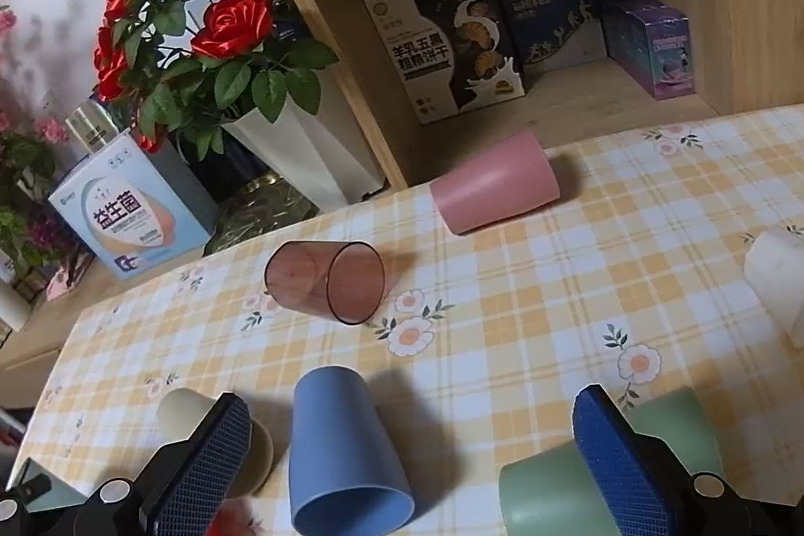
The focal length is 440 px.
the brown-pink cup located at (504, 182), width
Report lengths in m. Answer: 0.063 m
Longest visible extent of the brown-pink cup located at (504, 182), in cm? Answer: 10.5 cm
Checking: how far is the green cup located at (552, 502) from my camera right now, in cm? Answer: 17.5 cm
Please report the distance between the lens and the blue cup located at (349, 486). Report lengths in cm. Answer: 20.8 cm
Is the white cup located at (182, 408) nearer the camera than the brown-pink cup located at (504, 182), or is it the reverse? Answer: The white cup
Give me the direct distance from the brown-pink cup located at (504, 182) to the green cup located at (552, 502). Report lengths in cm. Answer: 26.9 cm
